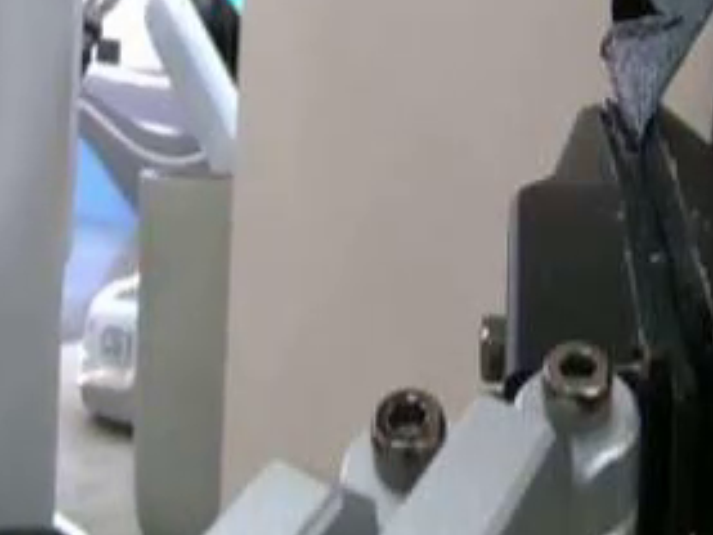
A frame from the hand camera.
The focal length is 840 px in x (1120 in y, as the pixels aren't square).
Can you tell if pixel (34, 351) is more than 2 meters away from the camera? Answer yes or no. No
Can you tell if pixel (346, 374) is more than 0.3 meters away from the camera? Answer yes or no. Yes
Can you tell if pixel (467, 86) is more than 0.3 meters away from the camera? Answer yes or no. Yes
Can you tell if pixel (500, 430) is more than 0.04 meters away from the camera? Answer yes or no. Yes
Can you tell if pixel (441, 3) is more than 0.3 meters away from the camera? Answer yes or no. Yes
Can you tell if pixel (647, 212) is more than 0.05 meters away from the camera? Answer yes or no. Yes
